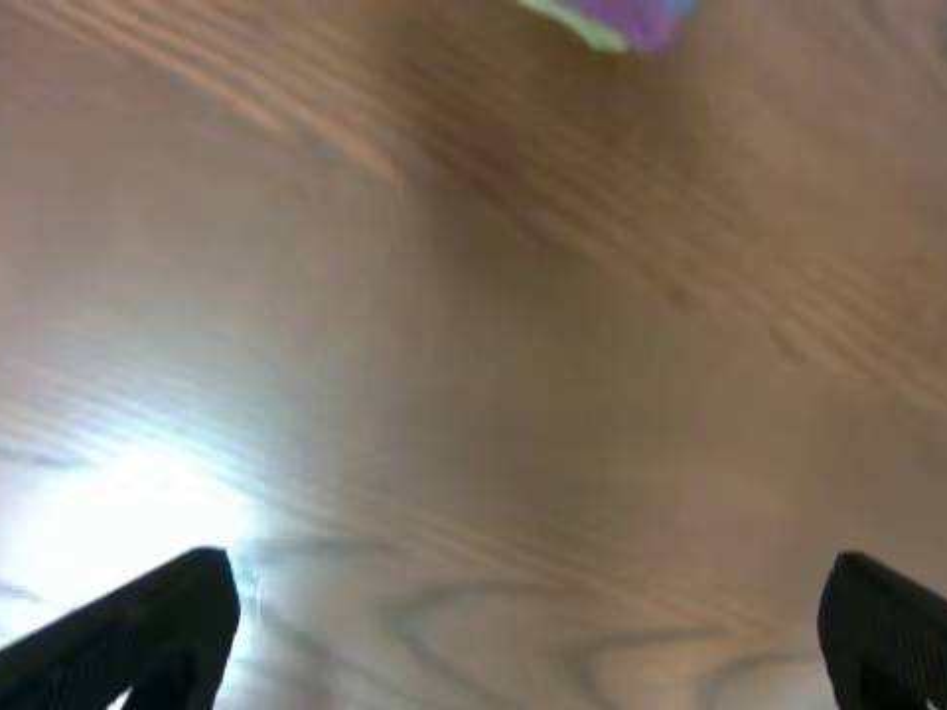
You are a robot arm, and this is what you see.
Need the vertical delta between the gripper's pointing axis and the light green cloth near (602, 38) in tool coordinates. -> Up by 7.5 cm
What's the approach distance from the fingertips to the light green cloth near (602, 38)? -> Approximately 31.1 cm
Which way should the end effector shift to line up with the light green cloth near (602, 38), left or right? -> Right
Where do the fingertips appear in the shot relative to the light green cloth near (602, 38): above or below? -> Below
